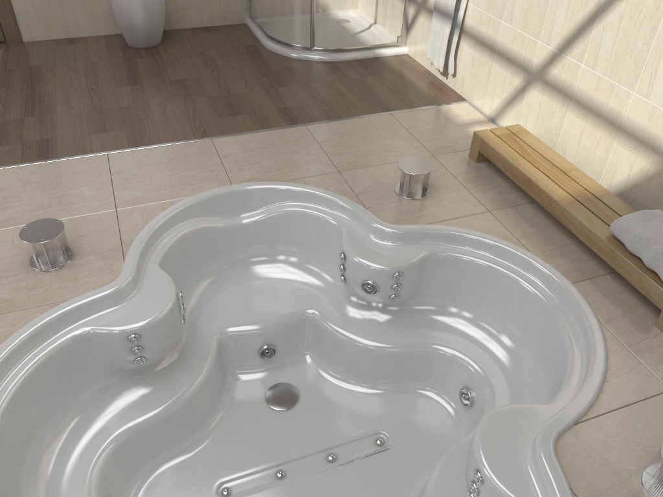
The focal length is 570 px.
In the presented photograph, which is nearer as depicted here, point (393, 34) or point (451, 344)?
point (451, 344)

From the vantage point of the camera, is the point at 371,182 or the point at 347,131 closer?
the point at 371,182

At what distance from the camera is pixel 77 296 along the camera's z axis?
1990mm

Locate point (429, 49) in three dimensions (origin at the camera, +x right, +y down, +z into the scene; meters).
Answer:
(0.60, -1.22, 3.53)

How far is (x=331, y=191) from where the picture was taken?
2.52 metres

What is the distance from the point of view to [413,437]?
2328 mm

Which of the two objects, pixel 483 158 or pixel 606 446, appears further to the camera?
pixel 483 158

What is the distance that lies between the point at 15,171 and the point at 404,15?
2.54 metres

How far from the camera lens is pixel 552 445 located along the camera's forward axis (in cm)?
157

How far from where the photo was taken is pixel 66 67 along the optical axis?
3543mm

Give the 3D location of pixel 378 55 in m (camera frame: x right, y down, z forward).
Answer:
(0.32, -1.30, 3.85)

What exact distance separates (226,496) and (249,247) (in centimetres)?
107

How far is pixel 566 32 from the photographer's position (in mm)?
2533

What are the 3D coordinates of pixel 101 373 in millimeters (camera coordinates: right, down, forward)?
(-829, 453, 2074)

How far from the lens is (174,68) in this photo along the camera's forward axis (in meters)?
3.59

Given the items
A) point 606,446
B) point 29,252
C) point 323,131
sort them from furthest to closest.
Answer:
point 323,131
point 29,252
point 606,446

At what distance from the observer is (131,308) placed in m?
2.02

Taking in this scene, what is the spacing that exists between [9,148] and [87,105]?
0.53 metres

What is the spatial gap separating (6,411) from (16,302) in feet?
1.32

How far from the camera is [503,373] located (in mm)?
2282

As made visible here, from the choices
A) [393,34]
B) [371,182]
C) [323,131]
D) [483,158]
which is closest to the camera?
[371,182]

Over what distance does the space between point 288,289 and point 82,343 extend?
0.95 meters

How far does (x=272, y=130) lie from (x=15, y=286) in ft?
4.82
